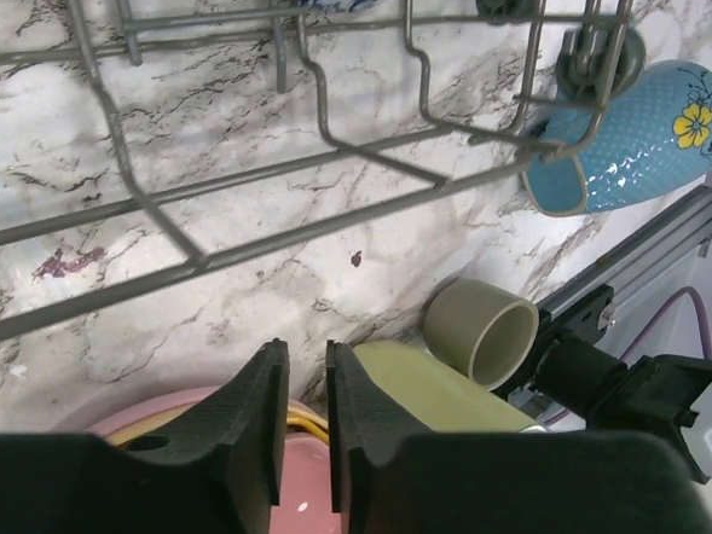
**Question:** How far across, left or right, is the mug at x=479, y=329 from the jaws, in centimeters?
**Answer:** Around 9.7 centimeters to the right.

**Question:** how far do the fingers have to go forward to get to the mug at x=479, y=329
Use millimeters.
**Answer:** About 84 millimeters, forward only.

